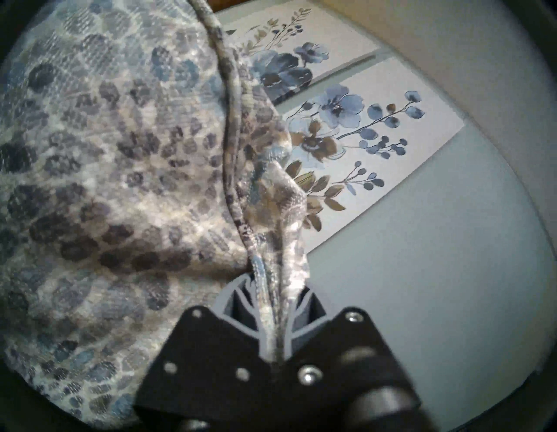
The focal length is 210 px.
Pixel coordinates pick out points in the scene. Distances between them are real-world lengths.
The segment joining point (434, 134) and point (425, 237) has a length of 0.562 meters.
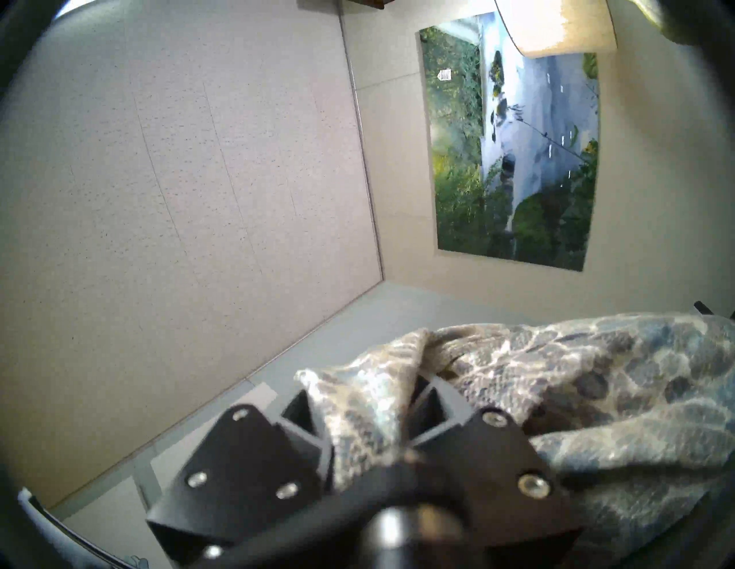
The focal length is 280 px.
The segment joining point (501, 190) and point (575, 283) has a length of 0.601 meters.
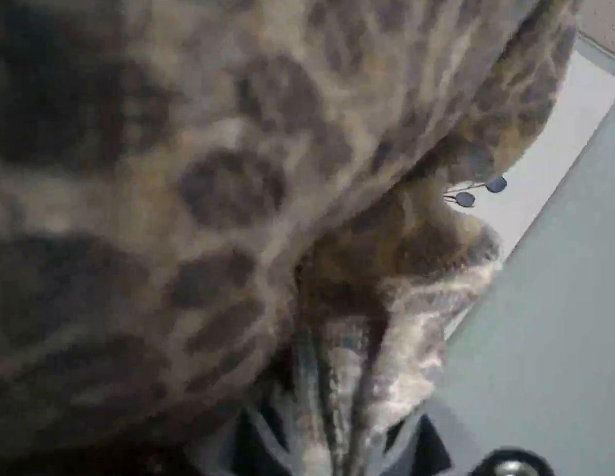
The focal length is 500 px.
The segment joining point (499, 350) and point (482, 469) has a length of 0.908 meters.
